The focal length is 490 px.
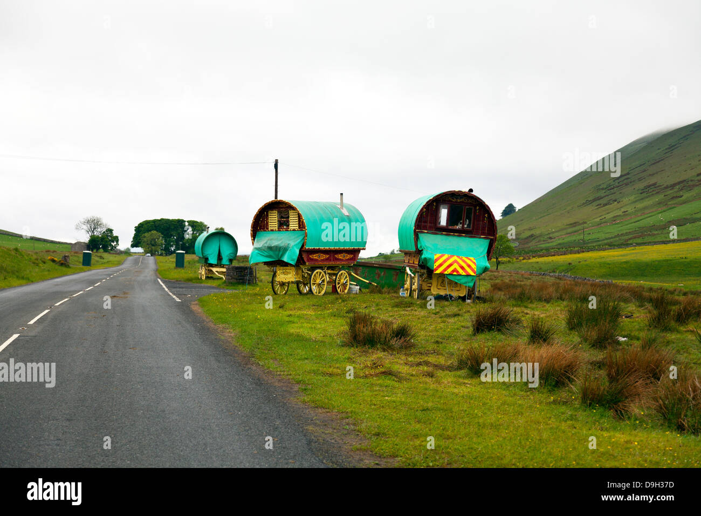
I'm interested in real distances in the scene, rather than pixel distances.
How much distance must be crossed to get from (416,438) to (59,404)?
530 cm

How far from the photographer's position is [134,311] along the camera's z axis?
1839 cm

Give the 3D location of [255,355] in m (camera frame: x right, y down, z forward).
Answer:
(-2.22, 2.28, 11.42)

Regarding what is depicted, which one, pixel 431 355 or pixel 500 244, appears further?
pixel 500 244

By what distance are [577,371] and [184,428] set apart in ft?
22.7

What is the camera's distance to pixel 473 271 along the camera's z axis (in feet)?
73.4

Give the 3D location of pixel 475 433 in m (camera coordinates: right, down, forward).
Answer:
(1.66, 2.32, 6.45)

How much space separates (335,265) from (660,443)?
2137 centimetres

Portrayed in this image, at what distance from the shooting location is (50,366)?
9555 millimetres

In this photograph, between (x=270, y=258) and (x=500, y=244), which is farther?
(x=500, y=244)

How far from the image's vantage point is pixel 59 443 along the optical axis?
5.74 meters

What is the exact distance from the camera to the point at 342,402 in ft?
25.6

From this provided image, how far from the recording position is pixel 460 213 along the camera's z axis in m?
23.6

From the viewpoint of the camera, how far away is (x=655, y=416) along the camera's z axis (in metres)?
7.13

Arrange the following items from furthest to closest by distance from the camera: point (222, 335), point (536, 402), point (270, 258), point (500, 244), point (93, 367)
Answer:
point (500, 244) > point (270, 258) > point (222, 335) > point (93, 367) > point (536, 402)

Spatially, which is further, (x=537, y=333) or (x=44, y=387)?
(x=537, y=333)

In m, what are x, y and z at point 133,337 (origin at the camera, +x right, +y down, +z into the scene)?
(-5.76, 2.12, 12.98)

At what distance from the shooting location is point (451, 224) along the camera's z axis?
23.6 m

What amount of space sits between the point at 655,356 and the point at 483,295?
1628 cm

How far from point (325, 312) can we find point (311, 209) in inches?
311

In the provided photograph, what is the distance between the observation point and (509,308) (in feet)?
51.6

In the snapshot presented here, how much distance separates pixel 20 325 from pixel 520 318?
15.0m
